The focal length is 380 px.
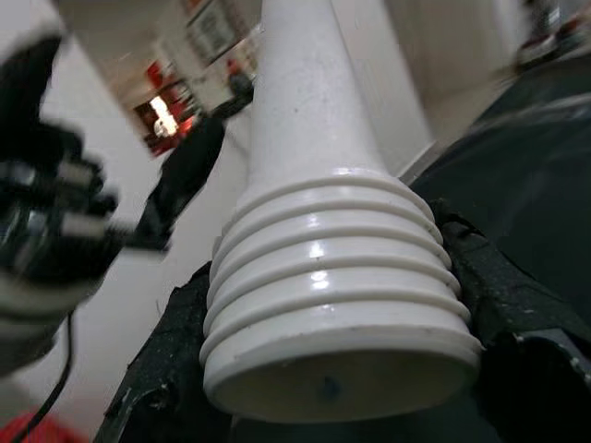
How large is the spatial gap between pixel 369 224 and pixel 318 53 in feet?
0.190

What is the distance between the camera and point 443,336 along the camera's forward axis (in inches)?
2.17

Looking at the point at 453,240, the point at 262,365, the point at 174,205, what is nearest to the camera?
the point at 262,365

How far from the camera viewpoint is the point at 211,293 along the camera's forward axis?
6.8 centimetres

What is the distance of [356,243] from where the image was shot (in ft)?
0.192

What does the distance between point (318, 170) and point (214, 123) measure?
0.114 metres

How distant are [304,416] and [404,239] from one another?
40mm

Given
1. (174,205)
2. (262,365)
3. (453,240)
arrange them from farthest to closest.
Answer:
(174,205), (453,240), (262,365)

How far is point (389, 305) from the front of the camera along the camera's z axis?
0.054 metres

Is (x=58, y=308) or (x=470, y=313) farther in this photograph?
(x=58, y=308)

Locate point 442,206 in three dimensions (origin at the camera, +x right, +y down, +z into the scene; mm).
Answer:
(34, -3, 88)

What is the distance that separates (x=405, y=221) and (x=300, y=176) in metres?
0.020

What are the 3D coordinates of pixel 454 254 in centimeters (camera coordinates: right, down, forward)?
(3.1, 0.7, 7.3)

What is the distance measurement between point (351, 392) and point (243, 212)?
0.135 feet

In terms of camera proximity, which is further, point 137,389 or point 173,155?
point 173,155

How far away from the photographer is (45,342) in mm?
213

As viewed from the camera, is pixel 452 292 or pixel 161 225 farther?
pixel 161 225

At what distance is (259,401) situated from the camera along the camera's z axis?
0.070m

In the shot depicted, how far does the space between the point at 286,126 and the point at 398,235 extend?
3.5 centimetres

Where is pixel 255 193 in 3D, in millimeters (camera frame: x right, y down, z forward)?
(-7, -5, 68)

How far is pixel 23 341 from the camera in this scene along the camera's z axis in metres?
0.196

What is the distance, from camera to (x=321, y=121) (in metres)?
0.081

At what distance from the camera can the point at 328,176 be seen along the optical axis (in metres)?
0.065
